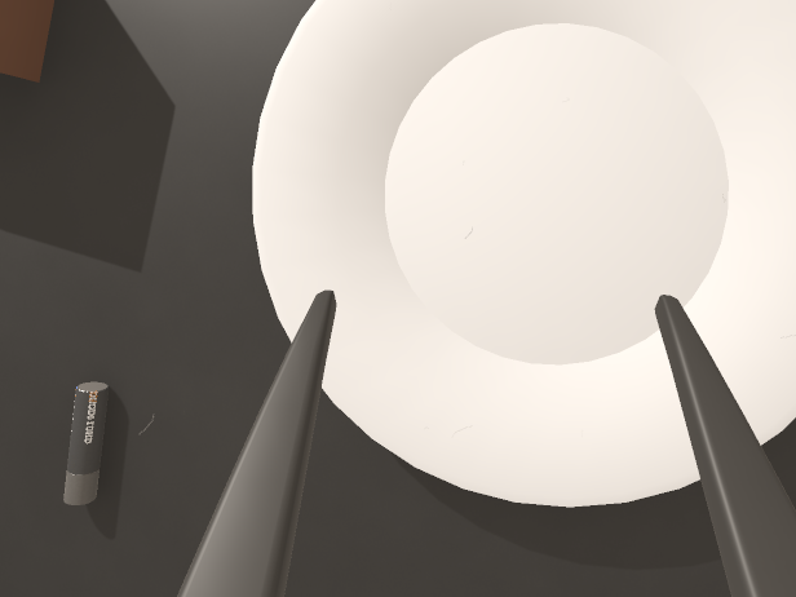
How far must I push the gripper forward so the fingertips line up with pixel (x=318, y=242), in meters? ~0.052 m
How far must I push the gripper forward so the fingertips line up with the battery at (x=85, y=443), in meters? ~0.012 m
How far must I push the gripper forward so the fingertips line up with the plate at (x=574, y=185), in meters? ~0.060 m
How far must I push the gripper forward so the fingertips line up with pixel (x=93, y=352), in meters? ~0.041 m
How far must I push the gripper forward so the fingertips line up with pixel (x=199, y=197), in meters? ~0.077 m
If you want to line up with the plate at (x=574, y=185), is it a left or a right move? right
